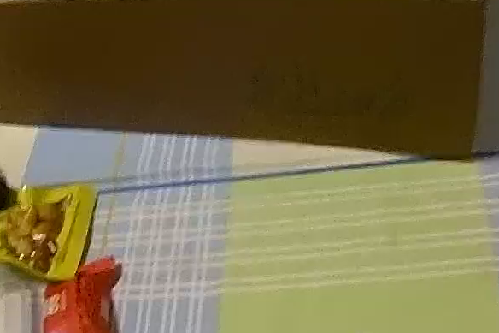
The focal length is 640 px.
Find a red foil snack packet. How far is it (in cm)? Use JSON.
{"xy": [85, 312], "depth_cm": 33.2}
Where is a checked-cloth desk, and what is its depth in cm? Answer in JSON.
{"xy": [383, 289], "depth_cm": 31.9}
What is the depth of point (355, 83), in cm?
32.2
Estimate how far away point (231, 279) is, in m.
0.346
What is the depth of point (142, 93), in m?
0.381
